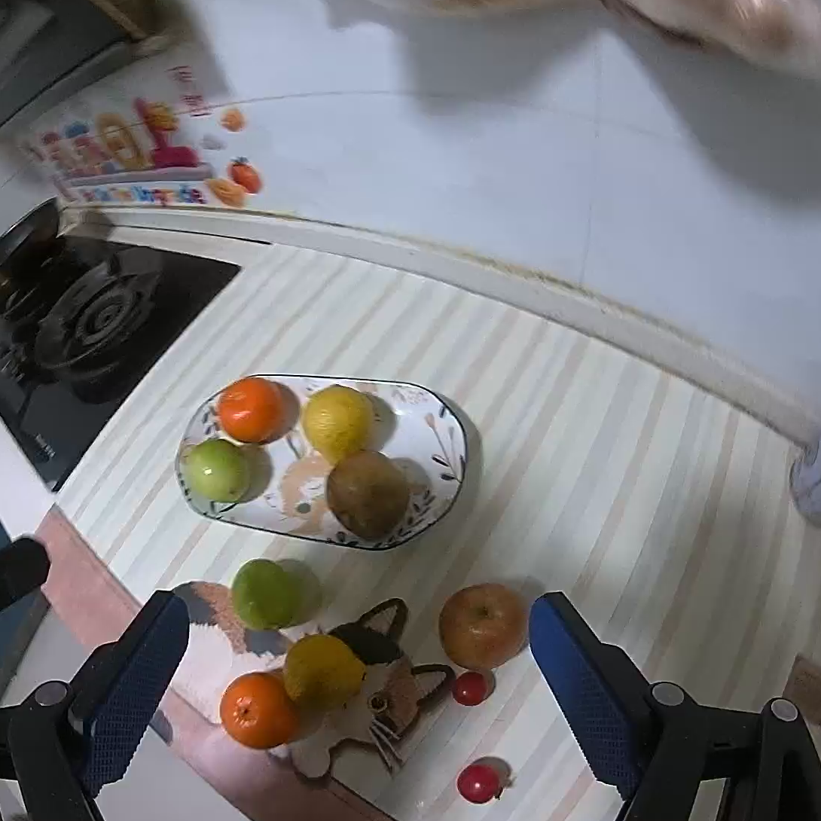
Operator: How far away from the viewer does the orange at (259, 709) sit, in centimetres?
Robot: 29.9 centimetres
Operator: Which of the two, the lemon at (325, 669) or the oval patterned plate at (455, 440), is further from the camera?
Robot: the oval patterned plate
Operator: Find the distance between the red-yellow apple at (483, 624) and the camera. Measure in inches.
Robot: 11.1 inches
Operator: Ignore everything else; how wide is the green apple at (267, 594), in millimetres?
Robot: 55 millimetres
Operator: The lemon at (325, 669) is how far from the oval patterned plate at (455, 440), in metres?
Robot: 0.209 metres
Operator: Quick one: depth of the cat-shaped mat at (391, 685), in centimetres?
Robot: 33.0 centimetres
